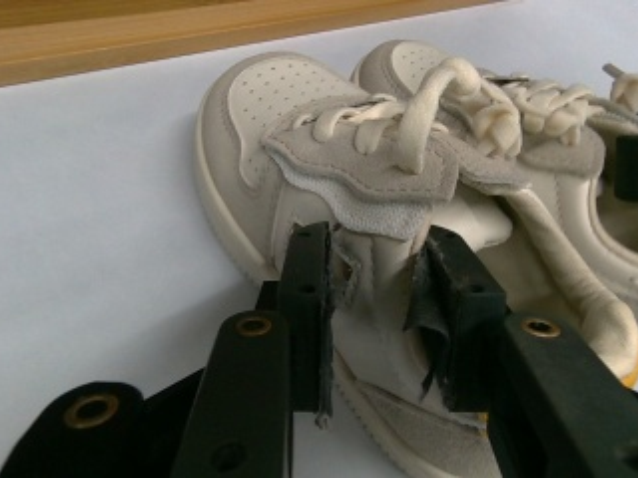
How far does point x=327, y=307 lie from the point of view of this shot?
1: 193 mm 2: 84 mm 3: 127 mm 4: 293 mm
2: 84 mm

Along the viewing direction, how far away is point x=246, y=429?
1: 101 mm 2: 51 mm 3: 199 mm
2: 51 mm

If I'm looking through this camera, how far away is point x=497, y=232?
1: 239 mm 2: 110 mm
2: 110 mm

Distance from camera to point x=226, y=192 minus distance to point x=455, y=317: what is it?
1: 39 mm 2: 72 mm 3: 131 mm 4: 239 mm
2: 72 mm

What's the depth of point x=555, y=269 in this frame?
1: 102 mm 2: 50 mm
1: 102 mm

For this image, is point x=377, y=118 less than 200 mm away from the camera?
1: No 2: Yes
2: Yes

I want to know how far point x=497, y=232 is from point x=555, y=269. Report lengths in millimetres. No need to be exact.
17 mm

